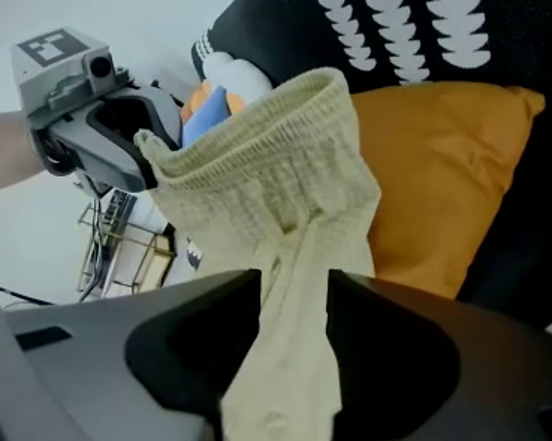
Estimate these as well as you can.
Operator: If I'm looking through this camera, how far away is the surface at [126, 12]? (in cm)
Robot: 69.0 centimetres.
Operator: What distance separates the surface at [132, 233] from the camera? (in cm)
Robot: 184.1 centimetres.
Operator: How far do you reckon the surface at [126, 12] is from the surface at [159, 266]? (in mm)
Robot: 1750 millimetres.
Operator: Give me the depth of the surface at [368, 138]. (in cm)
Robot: 20.2 centimetres.
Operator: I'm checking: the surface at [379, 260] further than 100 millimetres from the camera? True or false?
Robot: True.
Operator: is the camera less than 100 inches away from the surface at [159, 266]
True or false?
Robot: True.
